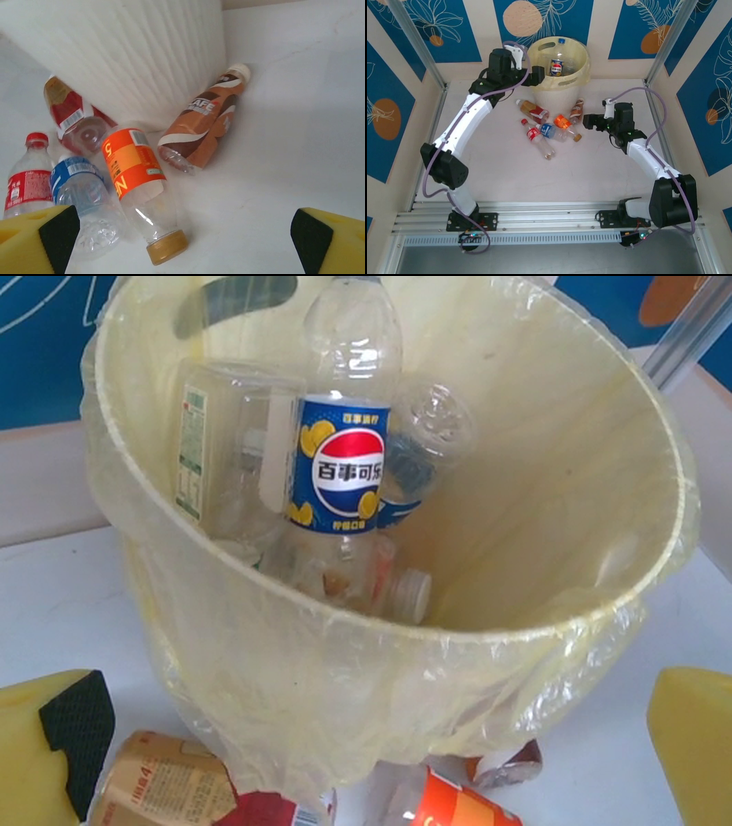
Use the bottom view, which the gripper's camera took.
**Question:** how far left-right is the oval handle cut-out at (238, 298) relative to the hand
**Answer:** left: 0.079 m

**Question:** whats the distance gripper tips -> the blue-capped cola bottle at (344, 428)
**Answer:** 0.224 m

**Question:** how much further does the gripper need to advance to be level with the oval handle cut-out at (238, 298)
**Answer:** 0.260 m

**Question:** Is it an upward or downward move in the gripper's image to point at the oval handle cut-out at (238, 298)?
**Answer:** up

